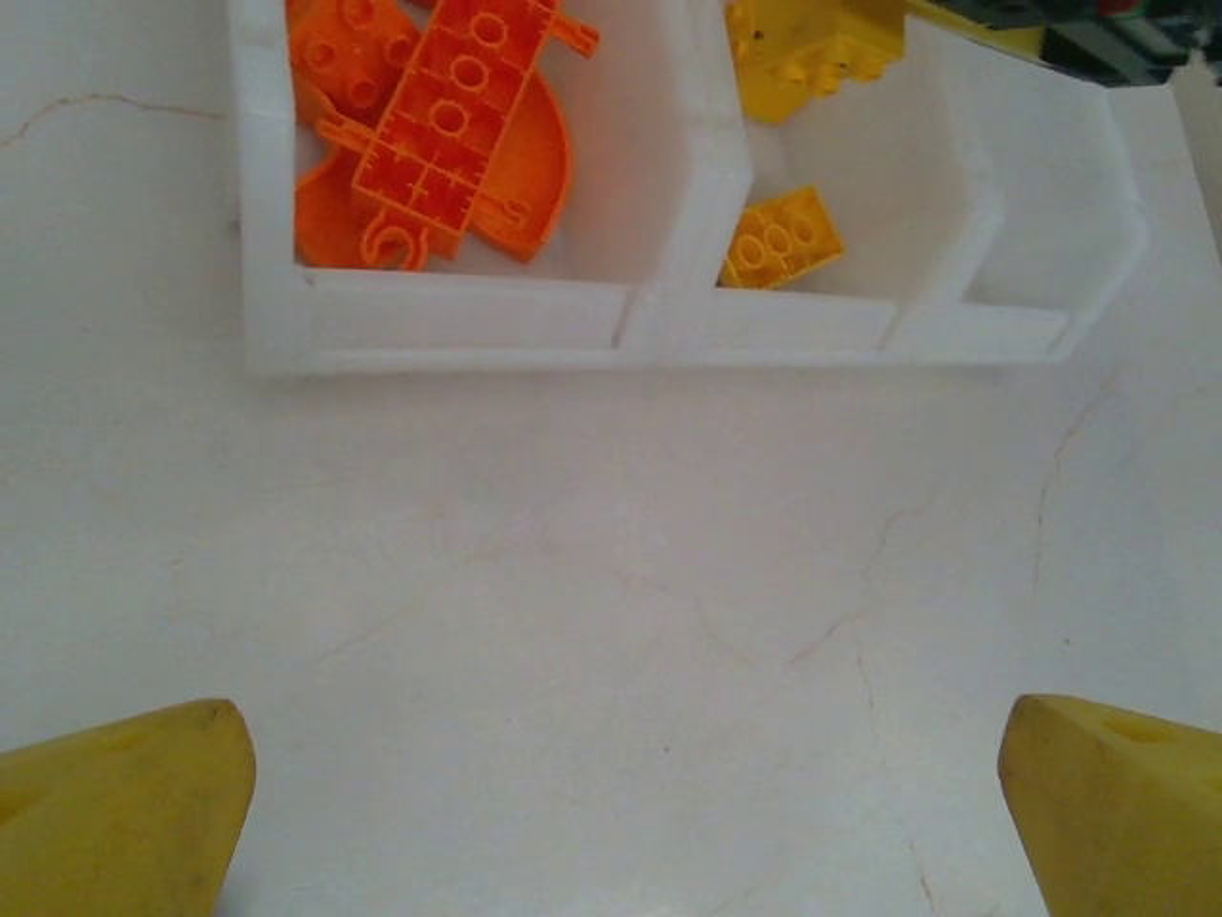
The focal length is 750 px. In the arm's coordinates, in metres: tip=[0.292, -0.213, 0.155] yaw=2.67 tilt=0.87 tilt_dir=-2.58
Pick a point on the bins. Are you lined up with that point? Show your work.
Bins: pixel (669, 325)
Going straight down, the gripper lands at: (373, 699)
Error right in the picture ≈ 0.072 m
Error up in the picture ≈ 0.110 m
Picture right, in the arm's axes = (cos(yaw), sin(yaw)) = (cos(2.67), sin(2.67)) = (-0.891, 0.454)
Picture up, in the arm's axes = (-sin(yaw), cos(yaw)) = (-0.454, -0.891)
Move = error right × picture right + error up × picture up = 0.072 × (-0.891, 0.454) + 0.110 × (-0.454, -0.891) = (-0.114, -0.065) m
Goal = tip + move = (0.292, -0.213) + (-0.114, -0.065) = (0.178, -0.278) m
Length of the move = √((-0.114)² + (-0.065)²) = 0.131 m
Lined up (within 0.02 m)? 0.131 ≥ 0.02, so no
